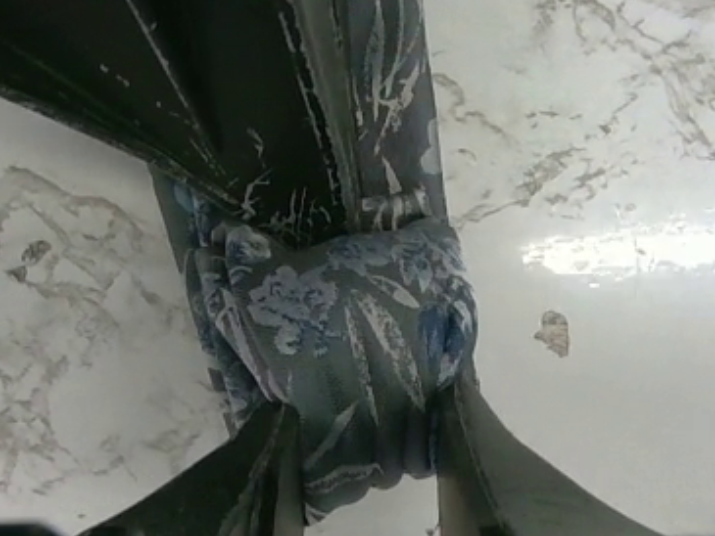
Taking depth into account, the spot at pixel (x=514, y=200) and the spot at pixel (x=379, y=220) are 3.2 cm apart.
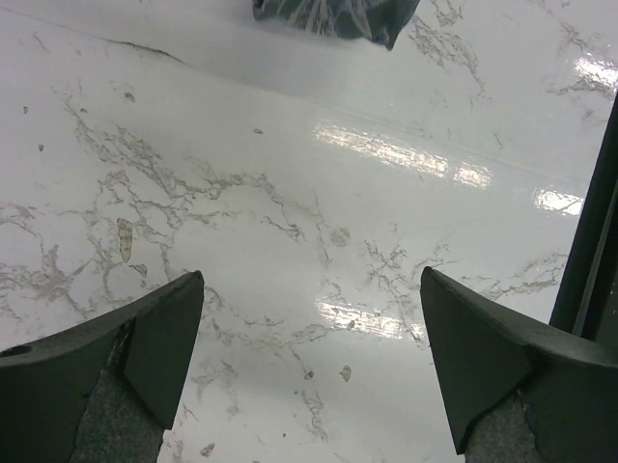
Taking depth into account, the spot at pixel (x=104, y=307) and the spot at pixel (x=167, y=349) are 14.9 cm apart.
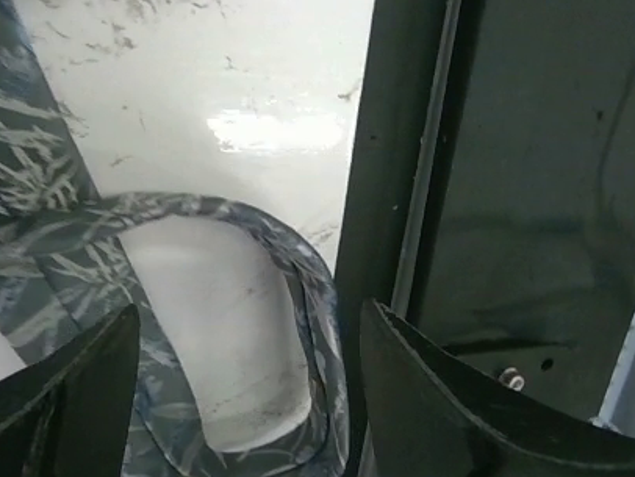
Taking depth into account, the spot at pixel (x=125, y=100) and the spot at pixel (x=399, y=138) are 9.6 cm apart.
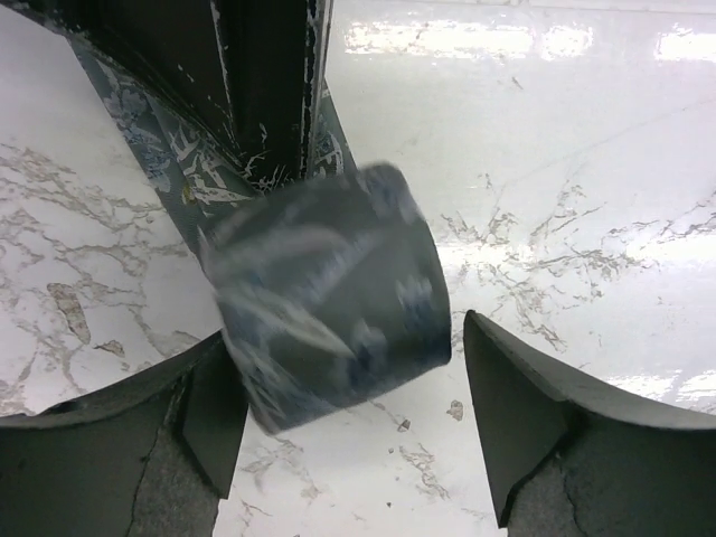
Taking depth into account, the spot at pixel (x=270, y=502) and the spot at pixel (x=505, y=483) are 13.8 cm apart.
